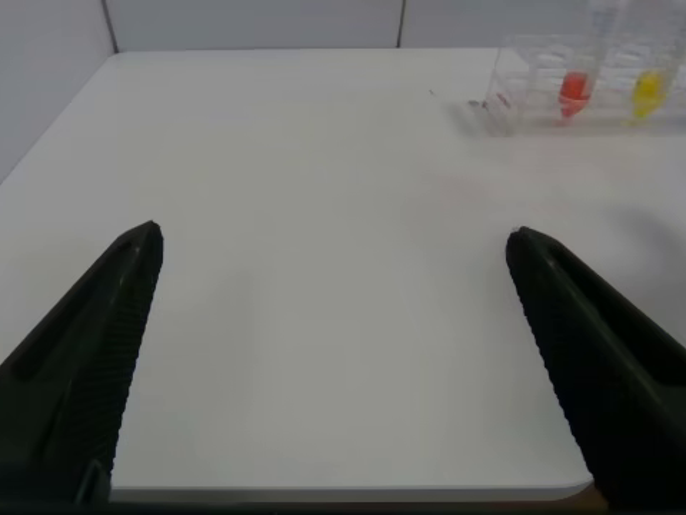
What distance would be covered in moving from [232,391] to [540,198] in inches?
11.43

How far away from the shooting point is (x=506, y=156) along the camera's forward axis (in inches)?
17.25

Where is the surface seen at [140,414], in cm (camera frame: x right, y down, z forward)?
(-10.6, 8.2, 23.2)

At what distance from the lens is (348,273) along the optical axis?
31.6 centimetres

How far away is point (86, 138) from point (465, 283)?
0.376m

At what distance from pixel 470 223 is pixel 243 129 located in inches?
9.39

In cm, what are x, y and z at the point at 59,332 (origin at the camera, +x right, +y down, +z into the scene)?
(-4.9, 1.3, 7.5)

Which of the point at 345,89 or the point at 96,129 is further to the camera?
the point at 345,89

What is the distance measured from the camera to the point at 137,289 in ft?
0.312

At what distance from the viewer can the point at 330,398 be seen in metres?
0.248

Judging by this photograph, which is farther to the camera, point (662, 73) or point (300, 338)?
point (662, 73)

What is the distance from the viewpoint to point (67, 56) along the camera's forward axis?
47.4cm

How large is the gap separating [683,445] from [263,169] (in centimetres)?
36.9

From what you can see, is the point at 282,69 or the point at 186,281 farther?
the point at 282,69

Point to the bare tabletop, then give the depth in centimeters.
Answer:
(316,243), 33.6 centimeters

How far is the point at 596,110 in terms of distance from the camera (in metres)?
0.497

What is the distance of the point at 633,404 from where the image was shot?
7.7 cm

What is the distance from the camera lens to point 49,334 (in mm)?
73
